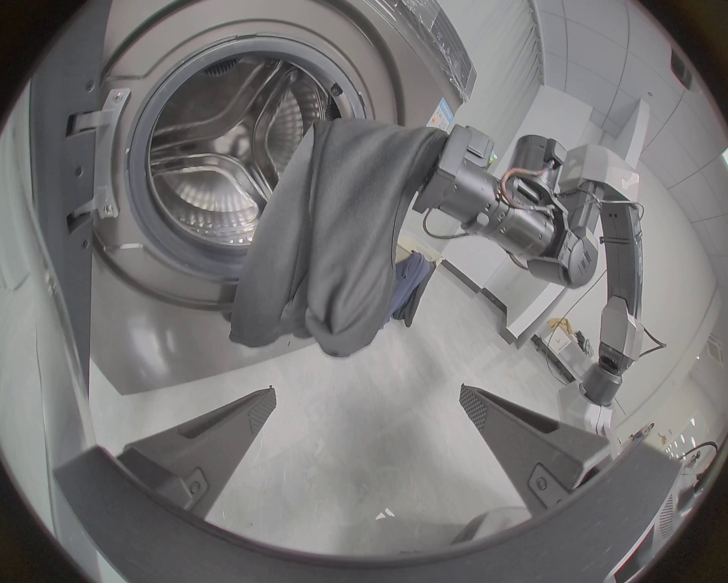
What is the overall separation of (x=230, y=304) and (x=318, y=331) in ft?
0.697

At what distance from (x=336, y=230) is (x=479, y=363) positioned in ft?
3.951

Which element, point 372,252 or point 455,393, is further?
point 455,393

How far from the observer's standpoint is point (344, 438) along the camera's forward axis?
42.8cm

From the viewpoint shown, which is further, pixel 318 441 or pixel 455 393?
pixel 455 393

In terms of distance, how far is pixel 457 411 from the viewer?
65.6cm

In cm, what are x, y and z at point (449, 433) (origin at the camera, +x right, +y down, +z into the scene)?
(29.7, 49.6, 55.9)

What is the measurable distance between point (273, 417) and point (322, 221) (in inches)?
18.31

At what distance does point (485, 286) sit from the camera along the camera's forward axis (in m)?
2.339

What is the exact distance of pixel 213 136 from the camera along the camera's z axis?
11.33 inches

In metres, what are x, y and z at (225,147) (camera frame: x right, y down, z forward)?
(-0.315, -0.326, 0.326)

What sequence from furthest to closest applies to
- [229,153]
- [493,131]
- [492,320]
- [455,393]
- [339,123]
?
[492,320] > [493,131] > [455,393] > [229,153] > [339,123]

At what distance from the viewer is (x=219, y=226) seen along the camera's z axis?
0.429 meters

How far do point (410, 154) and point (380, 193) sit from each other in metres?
0.042

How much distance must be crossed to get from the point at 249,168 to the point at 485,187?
1.691 feet

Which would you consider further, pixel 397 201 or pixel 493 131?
pixel 493 131

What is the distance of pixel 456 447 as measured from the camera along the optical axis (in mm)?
520

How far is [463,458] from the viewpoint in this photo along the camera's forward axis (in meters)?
0.490

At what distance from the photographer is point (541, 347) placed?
1.844 meters

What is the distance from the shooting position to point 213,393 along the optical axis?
35.6cm

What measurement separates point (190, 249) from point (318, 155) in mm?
216

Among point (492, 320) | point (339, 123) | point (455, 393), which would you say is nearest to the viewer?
point (339, 123)

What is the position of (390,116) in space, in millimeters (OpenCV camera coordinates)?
(42, -271, 242)
